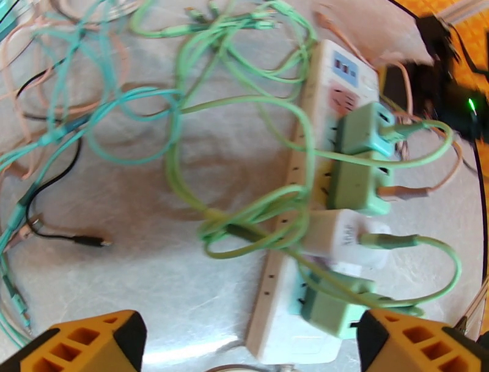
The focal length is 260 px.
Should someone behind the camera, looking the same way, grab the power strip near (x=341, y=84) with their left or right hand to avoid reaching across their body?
right
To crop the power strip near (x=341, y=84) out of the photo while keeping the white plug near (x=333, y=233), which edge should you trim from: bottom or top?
top
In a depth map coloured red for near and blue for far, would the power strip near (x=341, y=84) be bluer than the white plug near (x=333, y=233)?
yes
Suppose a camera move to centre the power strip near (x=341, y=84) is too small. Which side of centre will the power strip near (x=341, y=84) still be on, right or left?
right
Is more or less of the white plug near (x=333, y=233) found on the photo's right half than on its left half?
more
